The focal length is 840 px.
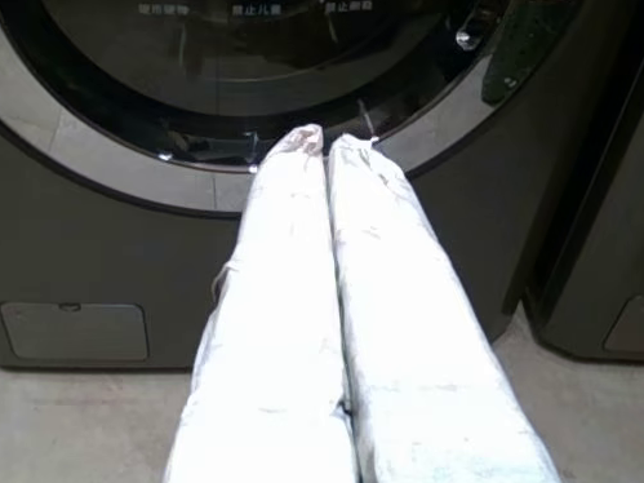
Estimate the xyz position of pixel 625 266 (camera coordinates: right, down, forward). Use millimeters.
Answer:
(328, 26, 963)

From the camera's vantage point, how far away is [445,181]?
2.765 ft

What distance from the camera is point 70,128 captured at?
0.72 m

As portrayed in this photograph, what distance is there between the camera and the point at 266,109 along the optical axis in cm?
76.0

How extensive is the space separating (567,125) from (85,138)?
44.8 centimetres

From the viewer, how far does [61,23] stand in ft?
2.18

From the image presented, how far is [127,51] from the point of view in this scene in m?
0.69

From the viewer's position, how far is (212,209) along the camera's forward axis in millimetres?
811

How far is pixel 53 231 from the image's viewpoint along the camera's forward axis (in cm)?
82.6

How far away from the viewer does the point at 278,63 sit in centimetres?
72.3

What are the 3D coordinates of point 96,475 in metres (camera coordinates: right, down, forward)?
(-0.258, 0.264, 0.948)

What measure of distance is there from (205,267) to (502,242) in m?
0.32

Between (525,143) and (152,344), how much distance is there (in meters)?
0.47

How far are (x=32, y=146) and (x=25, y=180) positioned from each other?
5.1 cm

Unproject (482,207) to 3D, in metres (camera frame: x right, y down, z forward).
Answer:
(0.160, -0.036, 0.884)

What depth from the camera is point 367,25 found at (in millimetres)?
706

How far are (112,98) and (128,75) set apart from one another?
2.7 centimetres
